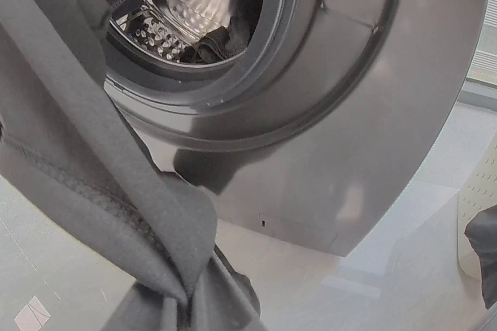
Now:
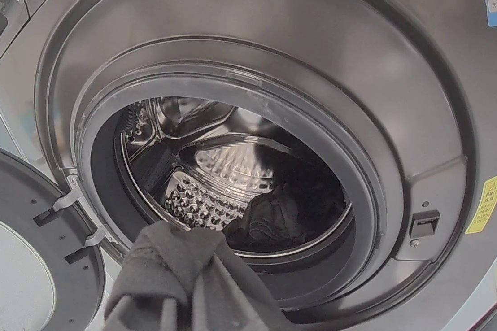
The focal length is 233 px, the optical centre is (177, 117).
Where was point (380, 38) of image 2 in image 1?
out of view
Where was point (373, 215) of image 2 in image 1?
out of view
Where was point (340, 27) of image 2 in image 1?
out of view
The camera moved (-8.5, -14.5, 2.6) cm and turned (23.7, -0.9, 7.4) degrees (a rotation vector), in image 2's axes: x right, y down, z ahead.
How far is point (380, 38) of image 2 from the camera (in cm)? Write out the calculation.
Same point in image 1: out of view, so can't triangulate
Estimated depth ~ 8.6 cm
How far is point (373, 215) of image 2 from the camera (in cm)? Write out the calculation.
Same point in image 1: out of view, so can't triangulate
Estimated depth ~ 12.4 cm
